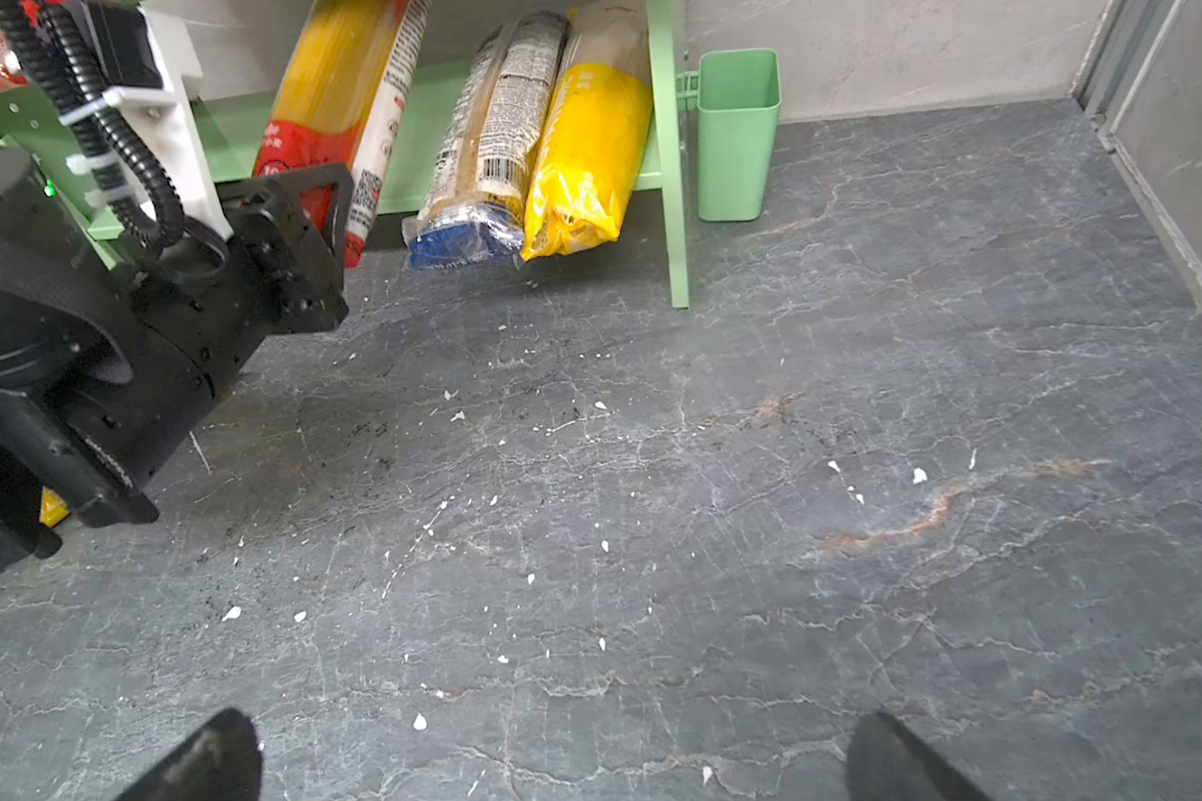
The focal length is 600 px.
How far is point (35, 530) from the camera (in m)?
0.238
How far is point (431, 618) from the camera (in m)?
0.378
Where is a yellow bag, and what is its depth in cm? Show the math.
Pixel: (602, 102)
Edges: (548, 118), (645, 141)
Size in pixels = √((645 − 548)² + (141 − 118)²) = 100 px
Actual size ≈ 6.3 cm
Depth = focal length × actual size / size in pixels = 600 × 6.3 / 100 = 37.8 cm
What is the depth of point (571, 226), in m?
0.342
